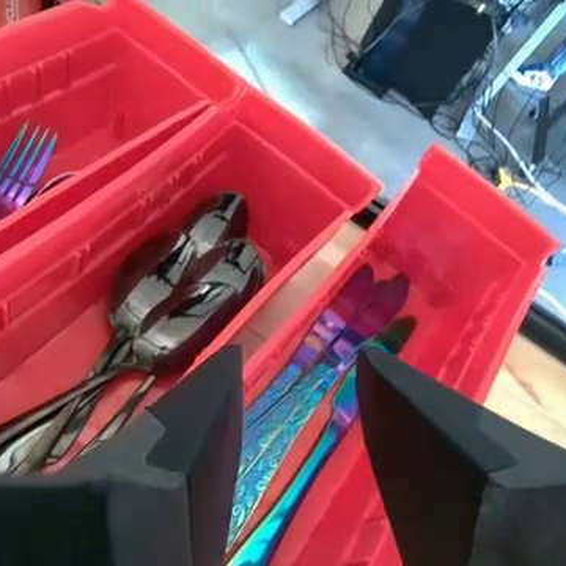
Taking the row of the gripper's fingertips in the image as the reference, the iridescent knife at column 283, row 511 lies below it.
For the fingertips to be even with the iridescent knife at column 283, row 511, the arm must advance 123 millimetres.
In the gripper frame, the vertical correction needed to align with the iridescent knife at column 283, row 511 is 163 millimetres down.
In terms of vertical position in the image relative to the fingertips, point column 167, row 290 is further up.
